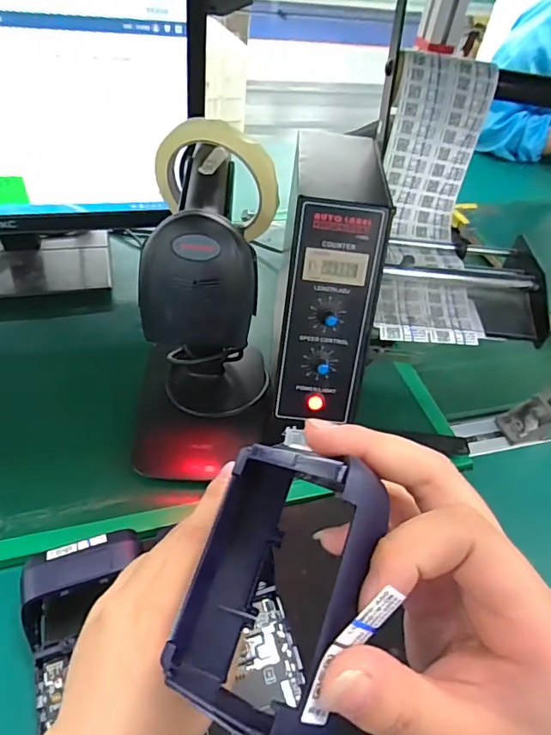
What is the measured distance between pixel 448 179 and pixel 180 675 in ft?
1.44

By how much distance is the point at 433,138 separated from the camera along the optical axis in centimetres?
42.5

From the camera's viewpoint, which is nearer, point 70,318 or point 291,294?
point 291,294

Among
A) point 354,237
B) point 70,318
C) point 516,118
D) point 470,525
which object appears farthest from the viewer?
point 516,118

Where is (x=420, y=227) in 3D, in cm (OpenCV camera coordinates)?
(13.7, -13.1, 46.1)

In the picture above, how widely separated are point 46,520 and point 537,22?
1240 mm

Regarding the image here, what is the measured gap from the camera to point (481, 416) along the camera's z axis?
56.5cm

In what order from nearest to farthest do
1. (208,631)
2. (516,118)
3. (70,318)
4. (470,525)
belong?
(470,525)
(208,631)
(70,318)
(516,118)

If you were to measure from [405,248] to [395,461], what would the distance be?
335 millimetres

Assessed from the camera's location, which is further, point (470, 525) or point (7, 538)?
point (7, 538)

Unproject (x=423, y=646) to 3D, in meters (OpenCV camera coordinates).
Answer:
(0.052, 0.098, 0.172)

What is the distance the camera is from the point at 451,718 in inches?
5.01

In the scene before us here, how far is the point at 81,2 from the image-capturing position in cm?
40.7

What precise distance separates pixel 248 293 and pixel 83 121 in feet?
1.16

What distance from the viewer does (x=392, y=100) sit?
41.4 centimetres

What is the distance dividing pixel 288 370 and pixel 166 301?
143mm

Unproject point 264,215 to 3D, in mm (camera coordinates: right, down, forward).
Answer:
(-8, -120, 387)

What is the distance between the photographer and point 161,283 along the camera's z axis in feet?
0.92

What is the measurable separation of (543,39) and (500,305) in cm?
90.9

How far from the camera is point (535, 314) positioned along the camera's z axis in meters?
0.41

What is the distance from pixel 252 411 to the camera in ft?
1.54

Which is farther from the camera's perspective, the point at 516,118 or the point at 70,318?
the point at 516,118

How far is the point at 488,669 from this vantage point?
13.2 centimetres
